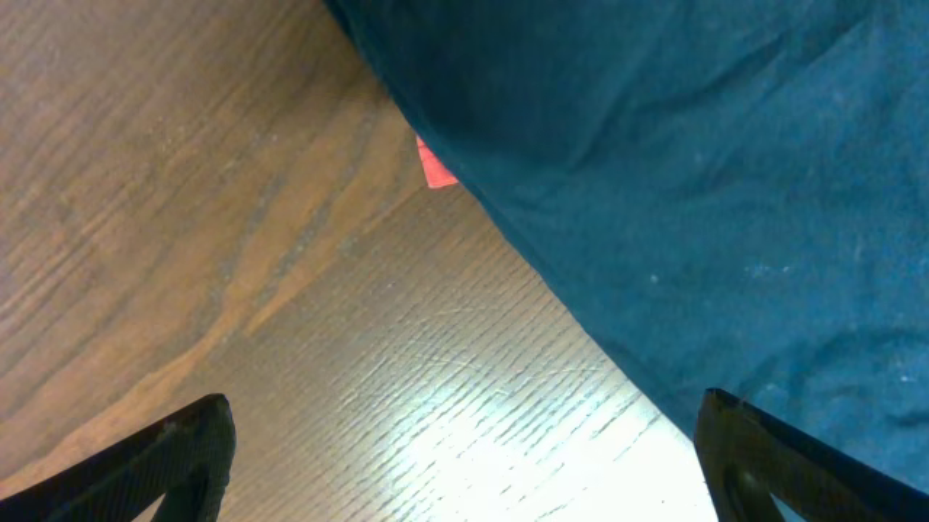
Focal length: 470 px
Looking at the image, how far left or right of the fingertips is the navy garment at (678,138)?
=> right by 9.3 centimeters
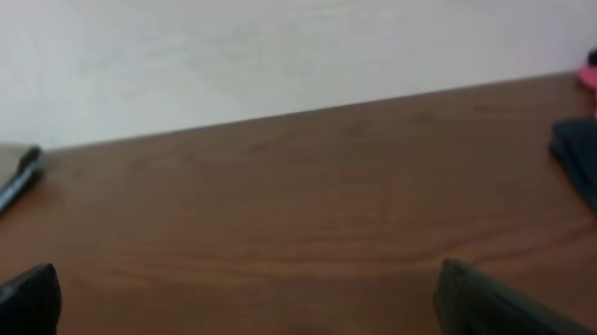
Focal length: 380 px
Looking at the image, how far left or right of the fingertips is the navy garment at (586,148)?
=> right by 31.0 centimeters
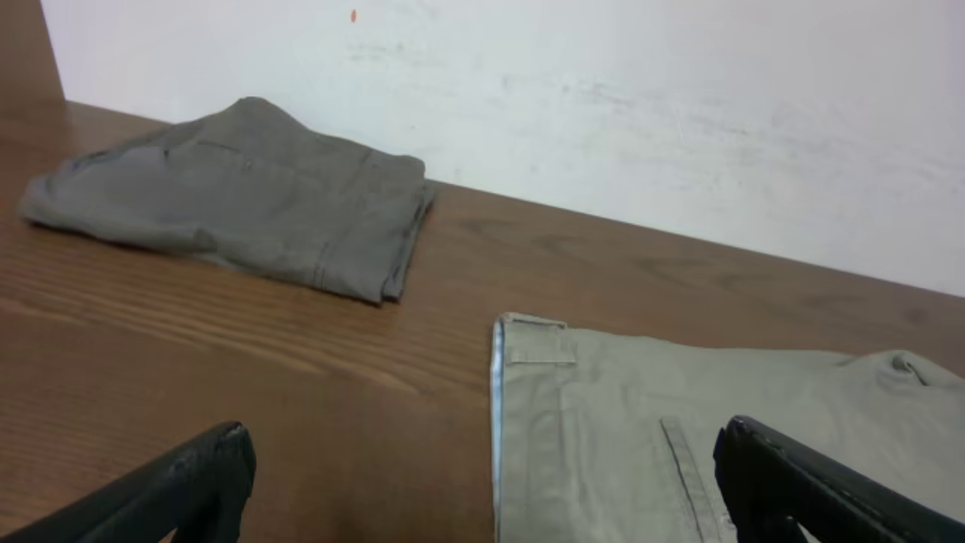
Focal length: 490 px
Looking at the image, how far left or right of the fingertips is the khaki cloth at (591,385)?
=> right by 7.6 centimeters
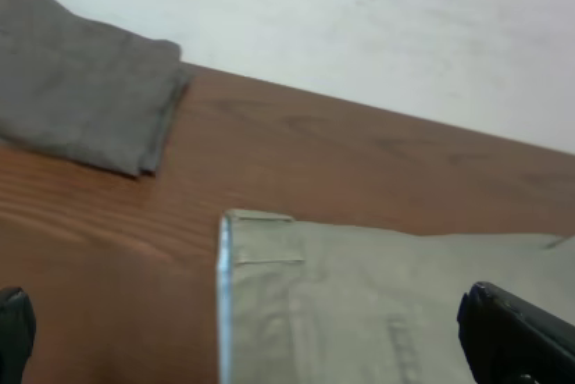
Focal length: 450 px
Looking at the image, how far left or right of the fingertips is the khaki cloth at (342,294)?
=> right by 6.9 centimeters
